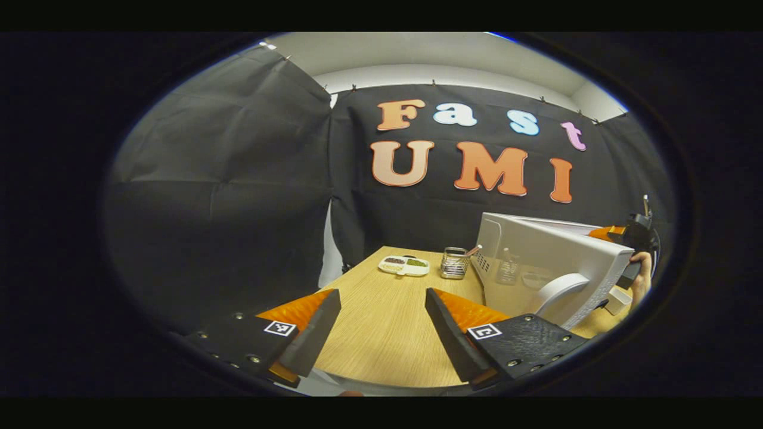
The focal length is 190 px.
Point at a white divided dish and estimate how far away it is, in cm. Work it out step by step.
Position in the image: (405, 264)
Endpoints: (378, 263), (429, 267)
Apparent size = √((429 − 378)² + (267 − 263)²) = 51 px
Real size ≈ 17.8 cm
Distance = focal length × real size ÷ apparent size = 190 × 17.8 ÷ 51 = 66.3 cm
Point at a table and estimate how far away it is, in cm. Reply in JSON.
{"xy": [381, 339], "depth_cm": 26.5}
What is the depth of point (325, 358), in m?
0.20
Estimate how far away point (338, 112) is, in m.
1.05
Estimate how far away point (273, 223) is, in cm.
74.5
